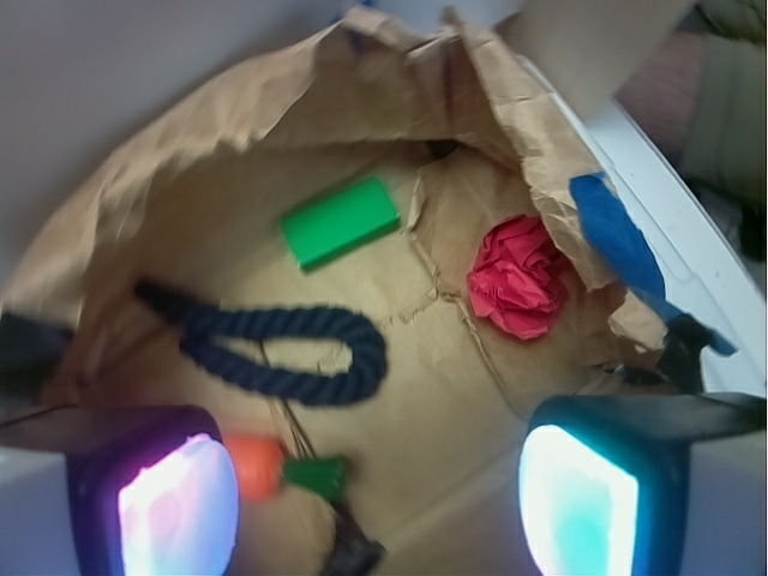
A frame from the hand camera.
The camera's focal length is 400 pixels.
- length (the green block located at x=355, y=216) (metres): 0.060
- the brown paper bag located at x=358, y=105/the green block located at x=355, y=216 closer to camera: brown paper bag
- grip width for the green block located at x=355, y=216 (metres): 0.031
